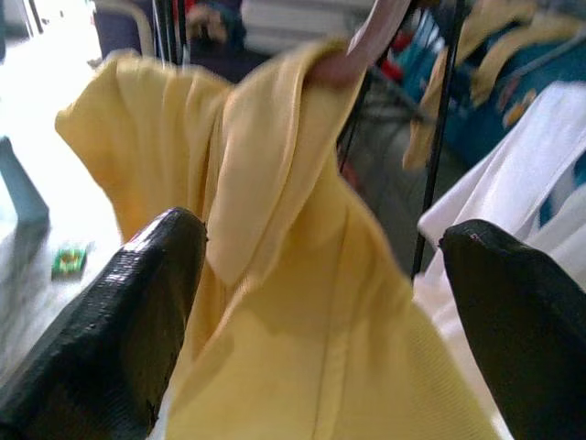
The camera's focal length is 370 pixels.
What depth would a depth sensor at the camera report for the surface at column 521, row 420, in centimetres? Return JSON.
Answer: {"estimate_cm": 7.2}
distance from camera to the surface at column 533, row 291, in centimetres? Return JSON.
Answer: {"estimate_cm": 6.9}
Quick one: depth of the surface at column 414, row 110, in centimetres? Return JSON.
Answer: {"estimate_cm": 87.0}
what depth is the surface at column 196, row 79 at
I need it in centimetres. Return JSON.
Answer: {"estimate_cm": 20.4}
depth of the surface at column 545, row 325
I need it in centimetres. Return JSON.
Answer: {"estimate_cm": 6.7}
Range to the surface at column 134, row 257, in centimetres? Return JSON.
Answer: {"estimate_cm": 7.0}
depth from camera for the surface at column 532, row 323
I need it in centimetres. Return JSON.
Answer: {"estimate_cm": 7.0}
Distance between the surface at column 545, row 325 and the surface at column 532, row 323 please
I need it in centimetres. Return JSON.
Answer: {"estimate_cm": 0.3}
